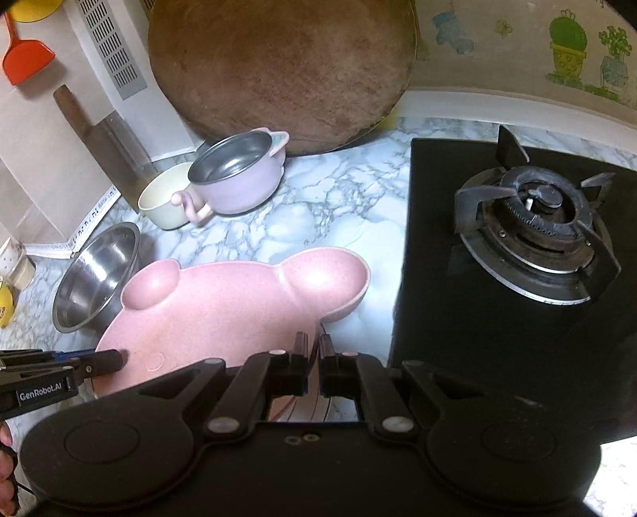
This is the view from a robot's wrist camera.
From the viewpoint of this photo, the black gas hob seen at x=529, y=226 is 21.5 cm away.
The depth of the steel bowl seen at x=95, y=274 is 38.8 cm.
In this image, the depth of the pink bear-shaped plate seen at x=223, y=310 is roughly 21.9 cm.
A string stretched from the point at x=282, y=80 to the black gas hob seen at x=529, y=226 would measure 34.9 cm.
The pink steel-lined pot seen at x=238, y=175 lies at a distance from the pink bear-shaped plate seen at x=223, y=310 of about 18.2 cm.
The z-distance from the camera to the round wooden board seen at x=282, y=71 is 33.1 cm.
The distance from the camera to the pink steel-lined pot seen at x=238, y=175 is 32.9 cm.
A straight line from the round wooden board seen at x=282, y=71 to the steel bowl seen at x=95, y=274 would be 42.0 cm long.
